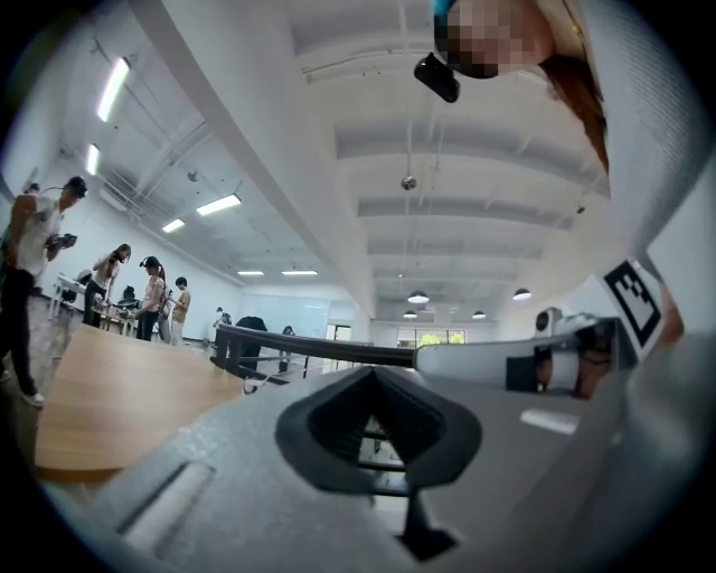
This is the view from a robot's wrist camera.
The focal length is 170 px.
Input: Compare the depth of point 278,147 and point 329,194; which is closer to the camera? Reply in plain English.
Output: Point 278,147, I think.
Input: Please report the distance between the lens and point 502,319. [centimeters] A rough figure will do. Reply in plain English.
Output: 526 centimeters or so.
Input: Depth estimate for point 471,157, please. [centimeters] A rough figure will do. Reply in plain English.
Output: About 173 centimeters from the camera.
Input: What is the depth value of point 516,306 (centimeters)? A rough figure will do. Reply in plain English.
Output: Roughly 495 centimeters.
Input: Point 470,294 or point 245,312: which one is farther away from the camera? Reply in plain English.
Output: Point 470,294 is the farther one.
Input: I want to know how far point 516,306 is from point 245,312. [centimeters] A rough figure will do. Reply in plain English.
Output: Somewhere around 957 centimeters.
